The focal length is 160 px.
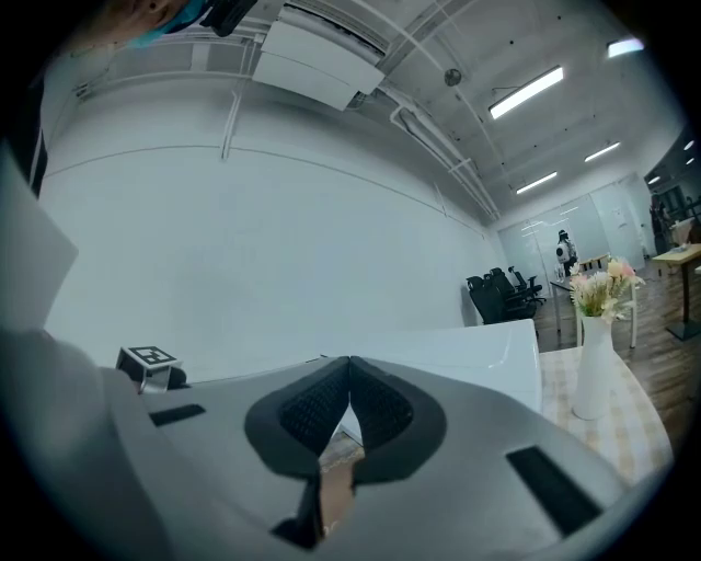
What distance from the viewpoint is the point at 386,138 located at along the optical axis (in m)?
1.840

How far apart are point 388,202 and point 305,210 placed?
81.7cm

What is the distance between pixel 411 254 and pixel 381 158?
1.138 m

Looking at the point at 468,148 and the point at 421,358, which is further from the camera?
the point at 468,148

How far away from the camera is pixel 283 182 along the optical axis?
852 mm

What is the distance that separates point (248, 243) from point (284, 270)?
20.9cm

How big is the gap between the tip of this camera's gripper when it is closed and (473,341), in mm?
287

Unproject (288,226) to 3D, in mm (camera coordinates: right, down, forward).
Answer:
(-322, -265, 812)

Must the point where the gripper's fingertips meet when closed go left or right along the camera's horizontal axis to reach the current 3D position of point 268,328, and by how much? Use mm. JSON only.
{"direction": "left", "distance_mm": 341}

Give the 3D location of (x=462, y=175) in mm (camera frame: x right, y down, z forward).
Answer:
(1752, -1579, 2047)

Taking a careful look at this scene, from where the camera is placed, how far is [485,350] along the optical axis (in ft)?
0.664

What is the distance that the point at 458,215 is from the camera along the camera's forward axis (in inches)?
97.40

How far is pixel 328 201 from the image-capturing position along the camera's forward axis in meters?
1.000

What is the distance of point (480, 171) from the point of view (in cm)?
294.8

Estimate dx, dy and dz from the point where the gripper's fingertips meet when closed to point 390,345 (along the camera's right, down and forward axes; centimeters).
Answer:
(10.4, 11.4, 27.1)

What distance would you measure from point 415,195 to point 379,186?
2.007ft

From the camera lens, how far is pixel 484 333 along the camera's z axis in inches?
10.69

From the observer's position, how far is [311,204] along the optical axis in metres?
0.925

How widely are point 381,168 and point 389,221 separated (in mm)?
685

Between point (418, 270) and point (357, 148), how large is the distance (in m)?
1.305

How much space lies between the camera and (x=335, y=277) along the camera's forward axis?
0.895 meters

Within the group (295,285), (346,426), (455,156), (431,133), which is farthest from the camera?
(455,156)

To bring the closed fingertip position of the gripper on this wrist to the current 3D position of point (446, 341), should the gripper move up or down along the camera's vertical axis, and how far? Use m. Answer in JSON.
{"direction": "down", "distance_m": 0.081}

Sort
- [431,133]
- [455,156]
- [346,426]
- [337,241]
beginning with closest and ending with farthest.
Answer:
[346,426] < [337,241] < [431,133] < [455,156]

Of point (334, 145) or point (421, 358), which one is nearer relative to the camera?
point (421, 358)

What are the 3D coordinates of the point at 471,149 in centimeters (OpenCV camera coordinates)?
(246.2, -259.4, 240.3)

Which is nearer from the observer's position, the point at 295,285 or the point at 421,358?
the point at 421,358
